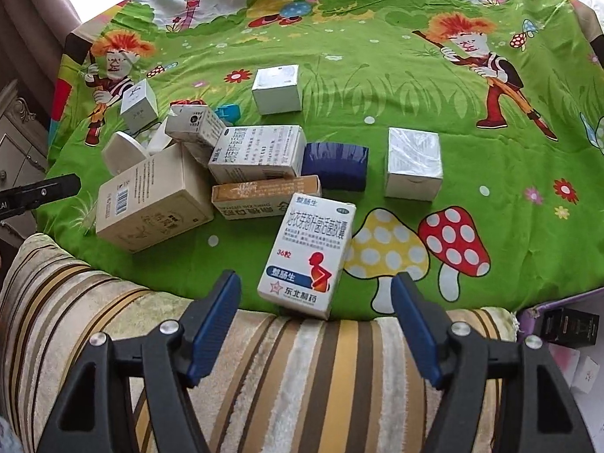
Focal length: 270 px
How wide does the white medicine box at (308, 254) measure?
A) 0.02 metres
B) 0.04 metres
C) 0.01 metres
B) 0.04 metres
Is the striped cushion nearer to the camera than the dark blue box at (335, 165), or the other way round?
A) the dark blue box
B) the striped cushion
B) the striped cushion
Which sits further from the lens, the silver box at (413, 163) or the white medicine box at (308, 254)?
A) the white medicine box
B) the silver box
B) the silver box
